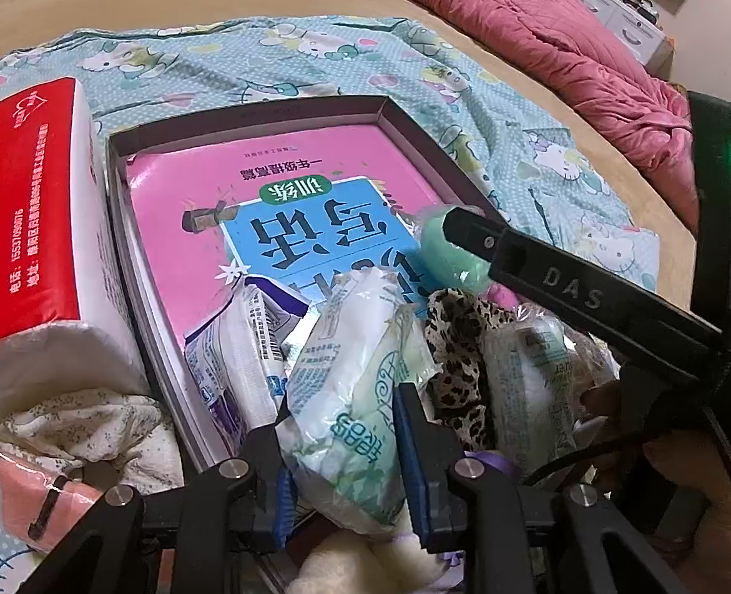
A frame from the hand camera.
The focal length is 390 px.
- In three-dimensional space, how far apart are the shallow dark box at (257,117) and the white-green tissue pack at (357,391) (centimeters)? Answer in JSON.
- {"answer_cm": 22.9}
- Depth comparison between the spot at pixel (88,120) and the white-green tissue pack at (357,391): which is farther? Answer in JSON.
- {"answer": "spot at pixel (88,120)"}
- Figure out whether the floral cloth at (82,429) or the shallow dark box at (257,117) is nearer the camera. Answer in JSON.
- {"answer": "floral cloth"}
- please estimate depth for the spot at pixel (123,155)
(Unit: centimeters) Answer in JSON.
- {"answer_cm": 19.5}
- Depth estimate for the white plush ball at (351,591), please. (Unit: centimeters) Answer in JSON.
- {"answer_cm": 9.1}
- How far does the camera sit from the spot at pixel (206,65) (centimeters)? Answer in JSON.
- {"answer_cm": 30.3}
